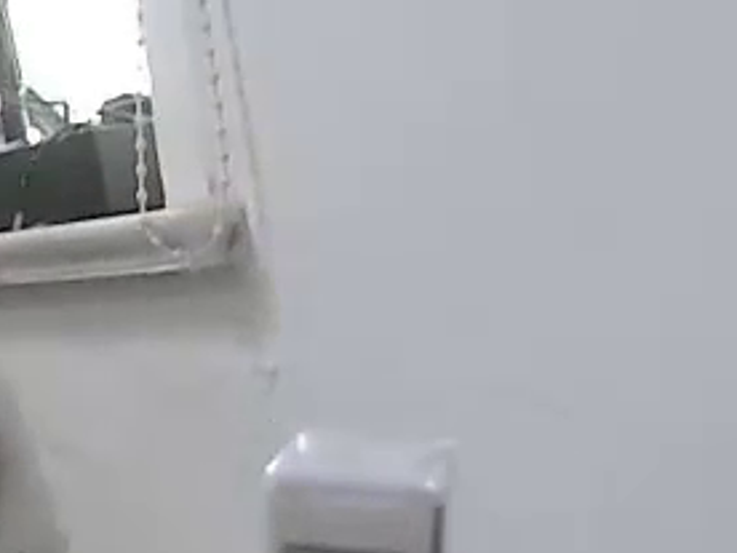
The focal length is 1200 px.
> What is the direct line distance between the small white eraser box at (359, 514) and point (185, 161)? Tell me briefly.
Approximately 0.556 meters.
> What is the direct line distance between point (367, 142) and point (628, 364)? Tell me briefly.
Approximately 0.169 meters.
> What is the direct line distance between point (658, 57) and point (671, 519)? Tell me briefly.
Approximately 0.179 meters.
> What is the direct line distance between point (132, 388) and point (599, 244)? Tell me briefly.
Approximately 0.351 meters.
